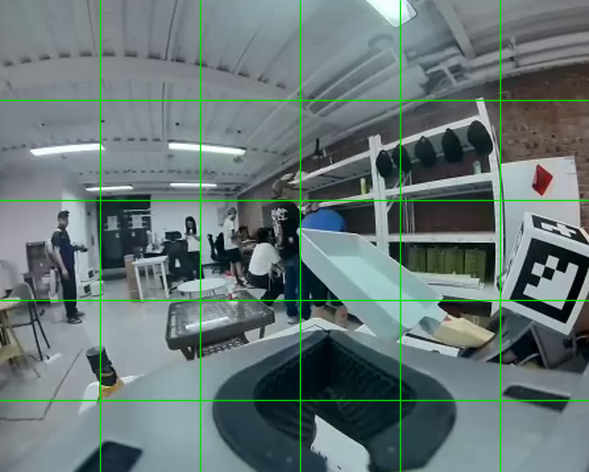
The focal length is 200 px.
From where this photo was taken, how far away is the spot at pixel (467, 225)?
Depth: 1.46 m.
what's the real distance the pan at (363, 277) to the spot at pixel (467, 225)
About 1.91 m.
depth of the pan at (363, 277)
0.31 m from the camera.
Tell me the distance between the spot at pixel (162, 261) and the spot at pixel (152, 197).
Roughly 3.09 m in a straight line.
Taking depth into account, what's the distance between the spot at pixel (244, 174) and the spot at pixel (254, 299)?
Estimated: 5.06 m.
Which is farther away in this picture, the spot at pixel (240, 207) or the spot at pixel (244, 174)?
My answer is the spot at pixel (240, 207).
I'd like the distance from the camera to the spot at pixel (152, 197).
It's 5.41 m away.
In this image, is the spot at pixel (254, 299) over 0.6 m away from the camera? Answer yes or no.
Yes.
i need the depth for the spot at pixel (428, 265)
The spot at pixel (428, 265) sits about 1.54 m away.
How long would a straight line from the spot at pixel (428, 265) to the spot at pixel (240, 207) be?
Around 6.36 m, point to point.
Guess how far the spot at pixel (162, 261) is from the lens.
Its depth is about 3.49 m.
